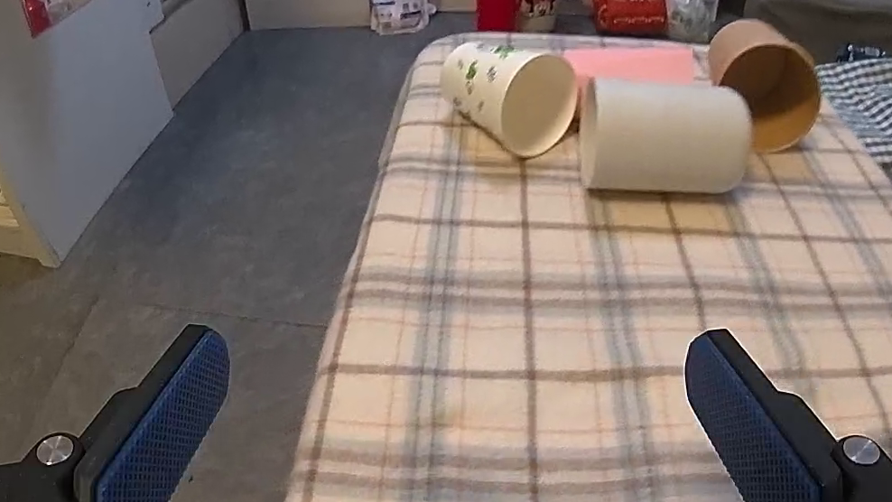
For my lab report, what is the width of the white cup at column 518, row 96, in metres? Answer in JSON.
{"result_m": 0.06}
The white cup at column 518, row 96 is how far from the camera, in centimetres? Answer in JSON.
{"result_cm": 35}
